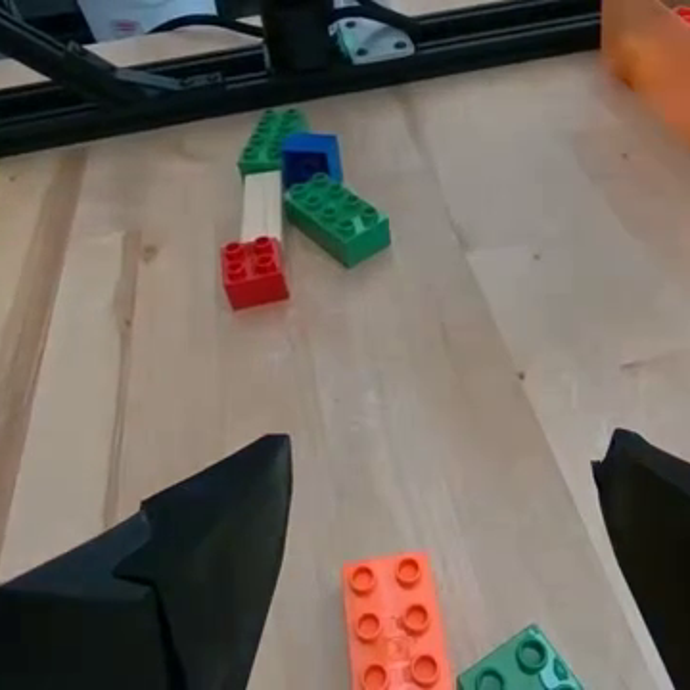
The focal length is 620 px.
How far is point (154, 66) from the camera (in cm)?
50.6
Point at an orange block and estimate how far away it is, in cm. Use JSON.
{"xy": [393, 618], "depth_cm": 20.6}
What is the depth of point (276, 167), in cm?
39.6
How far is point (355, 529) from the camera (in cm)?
24.8
